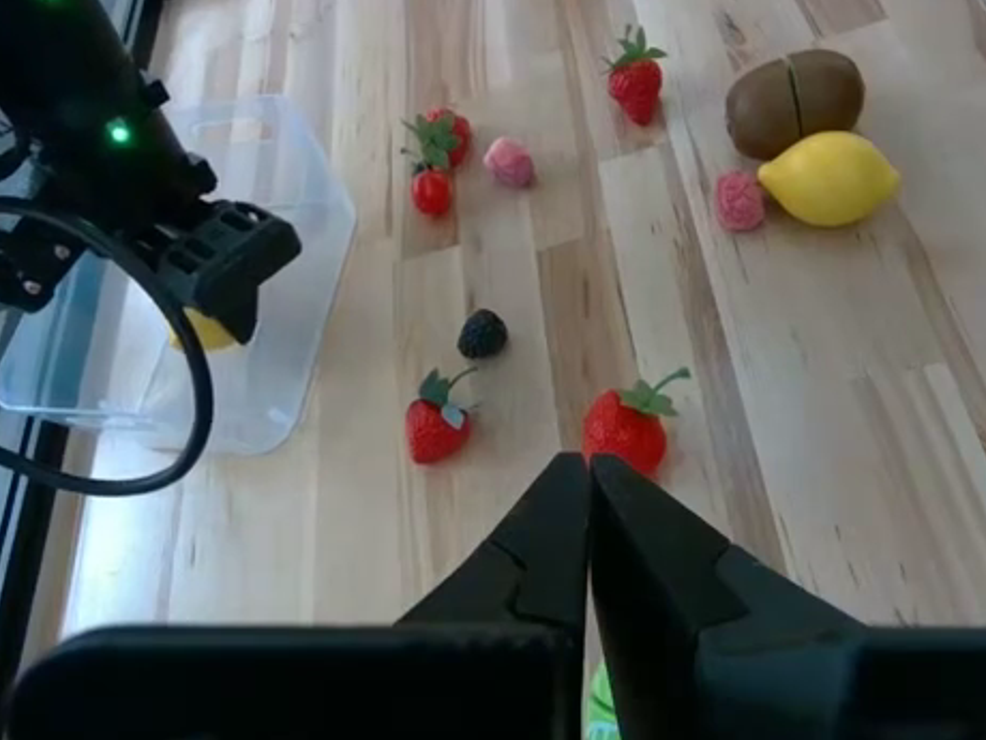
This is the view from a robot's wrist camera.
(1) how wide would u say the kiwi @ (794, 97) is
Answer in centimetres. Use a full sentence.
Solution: The span of the kiwi @ (794, 97) from edge to edge is 3.8 cm.
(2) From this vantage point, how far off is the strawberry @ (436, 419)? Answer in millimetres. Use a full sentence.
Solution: The estimated depth of the strawberry @ (436, 419) from the camera is 335 mm.
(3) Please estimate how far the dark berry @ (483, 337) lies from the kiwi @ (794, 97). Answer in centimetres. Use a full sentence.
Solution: Measured point to point, the dark berry @ (483, 337) and the kiwi @ (794, 97) are 18.8 cm apart.
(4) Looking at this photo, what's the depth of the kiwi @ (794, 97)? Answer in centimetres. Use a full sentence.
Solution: The z-distance from the camera to the kiwi @ (794, 97) is 32.8 cm.
